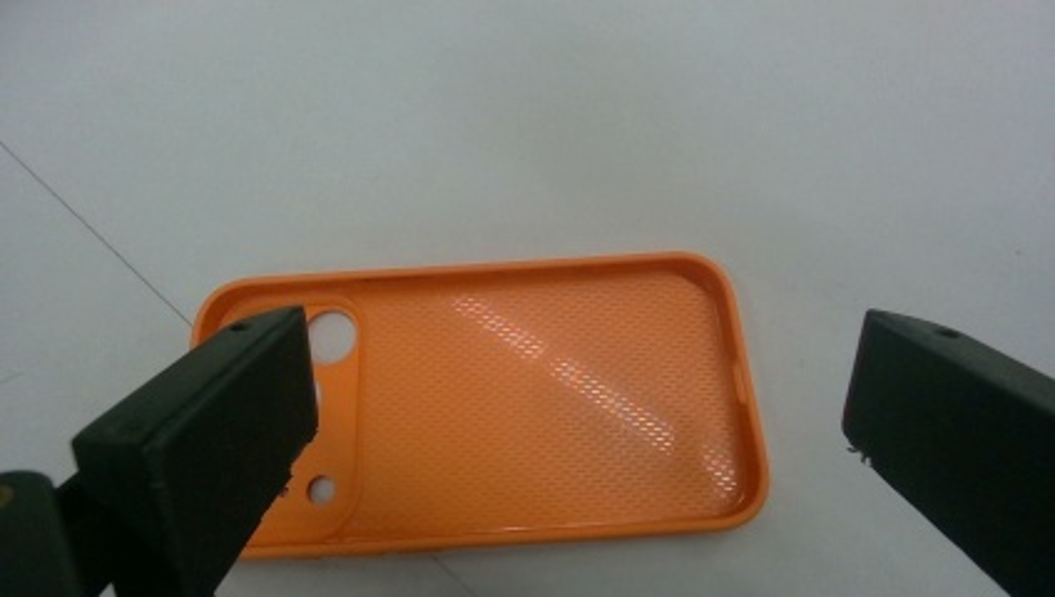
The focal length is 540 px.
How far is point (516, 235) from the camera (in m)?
0.173
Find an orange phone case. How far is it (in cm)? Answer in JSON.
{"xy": [498, 399], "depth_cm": 15.5}
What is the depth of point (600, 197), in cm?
17.6
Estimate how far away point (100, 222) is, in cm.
18.4
